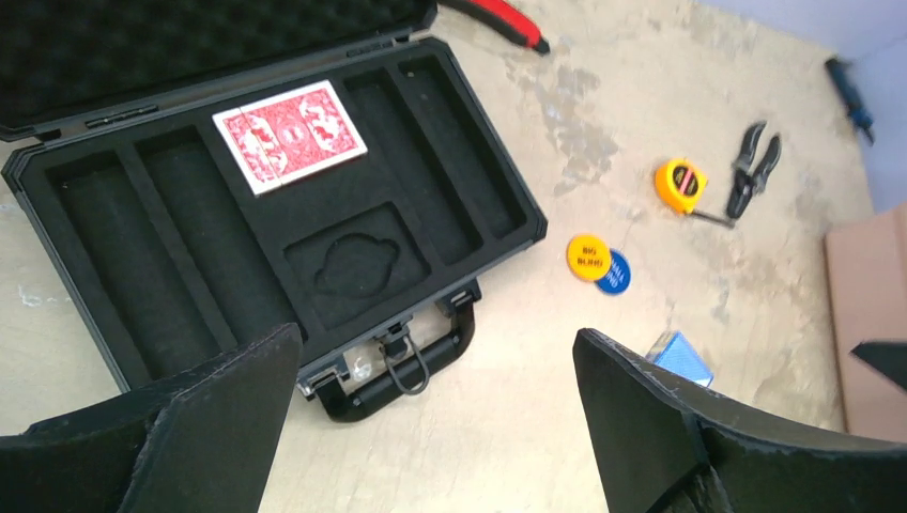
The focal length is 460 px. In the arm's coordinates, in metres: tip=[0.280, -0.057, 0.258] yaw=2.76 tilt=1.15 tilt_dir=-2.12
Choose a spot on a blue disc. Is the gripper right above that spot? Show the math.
Blue disc: at (612, 283)
Spot straight below the gripper: (348, 364)
Gap right in the picture: about 0.273 m
Gap up in the picture: about 0.092 m
Picture right, in the arm's axes = (cos(yaw), sin(yaw)) = (cos(2.76), sin(2.76)) = (-0.928, 0.372)
Picture up, in the arm's axes = (-sin(yaw), cos(yaw)) = (-0.372, -0.928)
Move = gap right * picture right + gap up * picture up = 0.273 * (-0.928, 0.372) + 0.092 * (-0.372, -0.928) = (-0.288, 0.016) m
New position = tip + move = (0.280, -0.057) + (-0.288, 0.016) = (-0.008, -0.041) m
Length of the move = sqrt((-0.288)^2 + 0.016^2) = 0.288 m
Lined up (within 0.02 m)? 0.288 >= 0.02, so no
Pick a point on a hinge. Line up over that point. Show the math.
Hinge: at (127, 114)
Spot straight below the gripper: (348, 364)
Gap right in the picture: about -0.160 m
Gap up in the picture: about 0.160 m
Picture right, in the arm's axes = (cos(yaw), sin(yaw)) = (cos(2.76), sin(2.76)) = (-0.928, 0.372)
Picture up, in the arm's axes = (-sin(yaw), cos(yaw)) = (-0.372, -0.928)
Move = gap right * picture right + gap up * picture up = -0.160 * (-0.928, 0.372) + 0.160 * (-0.372, -0.928) = (0.089, -0.208) m
New position = tip + move = (0.280, -0.057) + (0.089, -0.208) = (0.369, -0.265) m
Length of the move = sqrt(0.089^2 + (-0.208)^2) = 0.226 m
Lined up before the move (within 0.02 m)? 0.226 >= 0.02, so no
